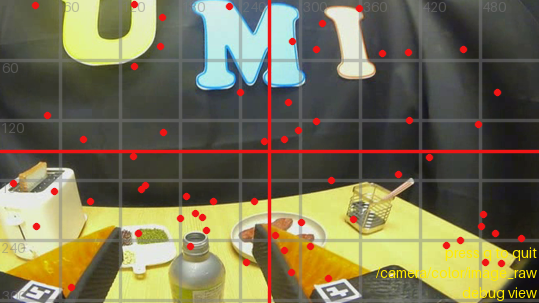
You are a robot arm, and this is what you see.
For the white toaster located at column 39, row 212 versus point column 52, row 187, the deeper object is point column 52, row 187.
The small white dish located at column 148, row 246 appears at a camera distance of 45.7 cm.
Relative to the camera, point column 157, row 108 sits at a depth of 65.1 cm.
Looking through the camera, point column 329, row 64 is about 84.0 cm away.
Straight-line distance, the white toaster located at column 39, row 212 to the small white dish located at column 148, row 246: 22.8 cm.
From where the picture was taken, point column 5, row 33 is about 40.1 cm away.
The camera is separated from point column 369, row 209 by 58.0 cm.
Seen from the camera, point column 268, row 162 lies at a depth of 81.9 cm.
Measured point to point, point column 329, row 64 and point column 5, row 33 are 105.6 cm apart.
